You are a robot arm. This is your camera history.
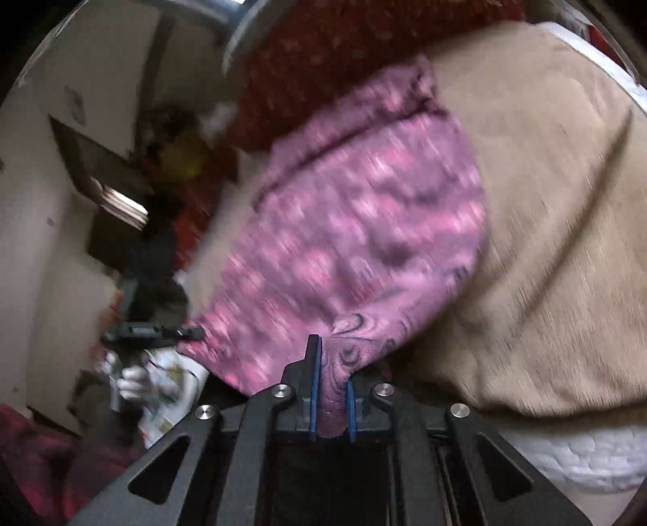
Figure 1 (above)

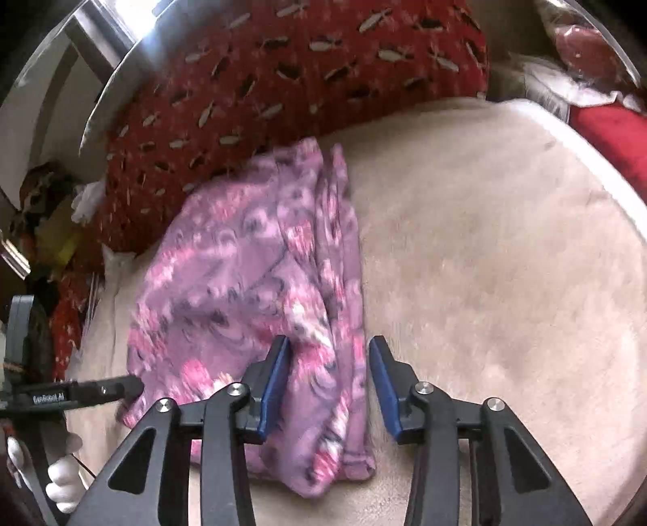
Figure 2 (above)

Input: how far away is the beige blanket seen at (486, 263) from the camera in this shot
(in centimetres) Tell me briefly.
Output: The depth is 11.4 centimeters.
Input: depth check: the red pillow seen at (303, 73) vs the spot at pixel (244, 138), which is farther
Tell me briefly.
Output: The spot at pixel (244, 138) is farther.
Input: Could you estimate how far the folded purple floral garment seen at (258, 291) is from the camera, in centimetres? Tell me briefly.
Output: Estimated at 13.2 centimeters.
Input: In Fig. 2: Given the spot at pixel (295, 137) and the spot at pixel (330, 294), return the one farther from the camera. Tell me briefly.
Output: Probably the spot at pixel (295, 137).
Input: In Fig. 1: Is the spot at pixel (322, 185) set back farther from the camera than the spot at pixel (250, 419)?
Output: Yes.
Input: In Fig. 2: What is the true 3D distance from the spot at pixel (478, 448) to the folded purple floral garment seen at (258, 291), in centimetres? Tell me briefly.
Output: Estimated: 12.6 centimeters.
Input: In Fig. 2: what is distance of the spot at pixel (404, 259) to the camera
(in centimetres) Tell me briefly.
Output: About 14.4 centimeters.
